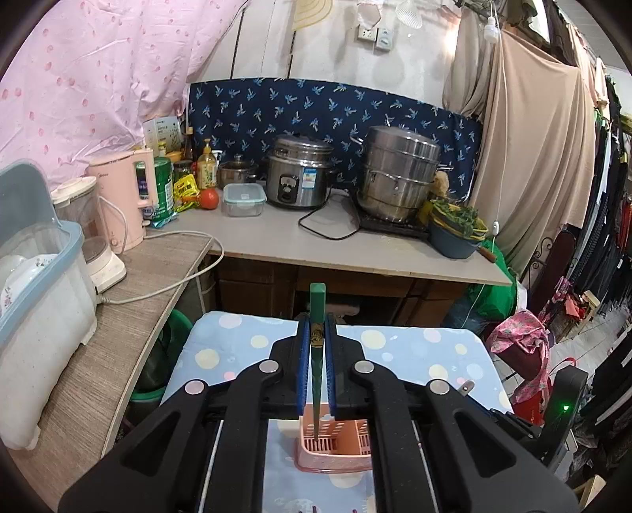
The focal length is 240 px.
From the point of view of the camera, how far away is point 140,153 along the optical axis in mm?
433

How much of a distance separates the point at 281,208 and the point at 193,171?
400 millimetres

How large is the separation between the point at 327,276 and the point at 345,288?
87 mm

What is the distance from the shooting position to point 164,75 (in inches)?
23.46

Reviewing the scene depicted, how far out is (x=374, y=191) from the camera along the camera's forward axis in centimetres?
80.2

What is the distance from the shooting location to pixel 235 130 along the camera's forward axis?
984 millimetres

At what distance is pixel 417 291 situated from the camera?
0.89 m

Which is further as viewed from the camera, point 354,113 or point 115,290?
point 354,113

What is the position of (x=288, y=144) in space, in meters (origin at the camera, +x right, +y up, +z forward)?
(-0.097, 0.387, 0.779)

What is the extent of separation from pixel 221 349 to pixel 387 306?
30.66 inches

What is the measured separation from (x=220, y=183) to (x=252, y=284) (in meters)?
0.47

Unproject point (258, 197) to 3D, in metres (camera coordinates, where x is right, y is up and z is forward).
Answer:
(-0.197, 0.201, 0.796)

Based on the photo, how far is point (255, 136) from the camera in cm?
100.6

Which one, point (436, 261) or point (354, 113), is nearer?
point (436, 261)

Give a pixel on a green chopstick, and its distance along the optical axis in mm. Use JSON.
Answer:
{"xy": [317, 311], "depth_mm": 110}

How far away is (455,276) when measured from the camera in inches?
27.17

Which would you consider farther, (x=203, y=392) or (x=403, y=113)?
(x=403, y=113)

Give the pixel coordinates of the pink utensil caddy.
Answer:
[335,454]

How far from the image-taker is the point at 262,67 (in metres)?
0.88
